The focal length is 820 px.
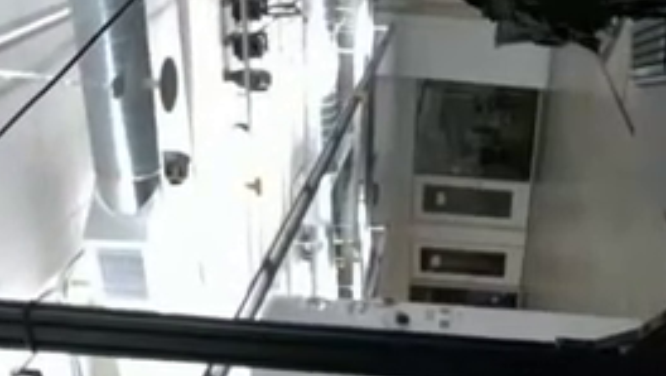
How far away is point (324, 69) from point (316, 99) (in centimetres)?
20.5

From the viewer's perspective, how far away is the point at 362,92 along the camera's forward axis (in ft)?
18.415

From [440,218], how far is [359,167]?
0.638 metres

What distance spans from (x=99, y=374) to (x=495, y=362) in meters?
4.187

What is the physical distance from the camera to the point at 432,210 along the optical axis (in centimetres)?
560.8

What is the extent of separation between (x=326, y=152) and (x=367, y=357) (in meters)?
4.889

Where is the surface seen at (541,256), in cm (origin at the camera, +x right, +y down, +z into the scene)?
(137.6, 44.2, 529.1)

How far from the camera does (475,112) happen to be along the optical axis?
546.8 centimetres

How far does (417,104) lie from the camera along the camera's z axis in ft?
18.289

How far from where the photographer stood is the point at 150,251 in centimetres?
424.6

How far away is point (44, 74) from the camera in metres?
4.126

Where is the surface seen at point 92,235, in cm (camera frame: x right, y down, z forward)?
(-111.6, 24.7, 425.5)

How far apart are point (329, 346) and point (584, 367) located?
0.748 ft

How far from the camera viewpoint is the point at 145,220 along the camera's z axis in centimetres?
425.8

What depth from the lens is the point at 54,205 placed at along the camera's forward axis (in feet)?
13.933

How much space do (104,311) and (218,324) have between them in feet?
0.330

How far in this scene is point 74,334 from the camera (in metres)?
0.771

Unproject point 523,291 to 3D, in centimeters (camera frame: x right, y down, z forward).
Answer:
(128.7, 69.4, 541.0)
